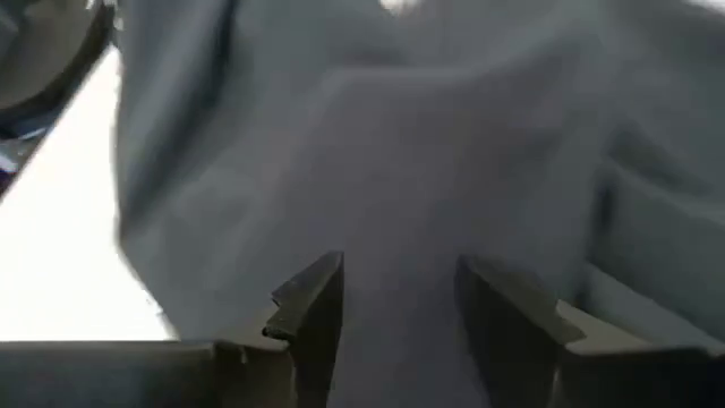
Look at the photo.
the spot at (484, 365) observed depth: 9 cm
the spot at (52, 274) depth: 24 cm
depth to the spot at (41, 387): 4 cm
